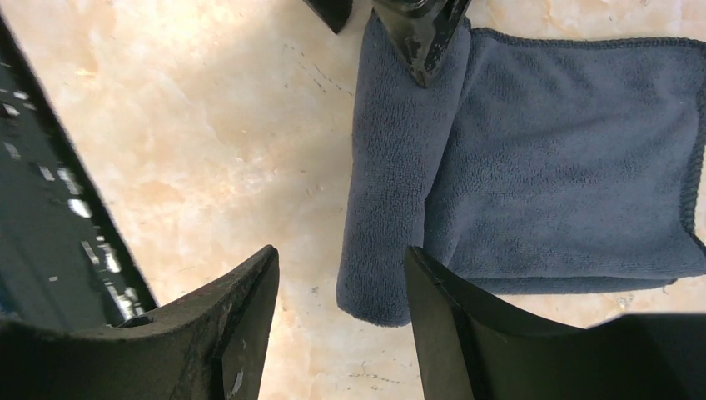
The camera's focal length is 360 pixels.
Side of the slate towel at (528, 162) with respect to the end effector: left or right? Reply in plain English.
Right for the slate towel.
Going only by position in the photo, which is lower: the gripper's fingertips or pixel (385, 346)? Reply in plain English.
Pixel (385, 346) is lower in the photo.
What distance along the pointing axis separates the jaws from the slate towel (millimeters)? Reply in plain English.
I'd say 70 millimeters.
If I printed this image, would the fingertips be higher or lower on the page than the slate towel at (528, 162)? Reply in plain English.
The fingertips are lower in the image.
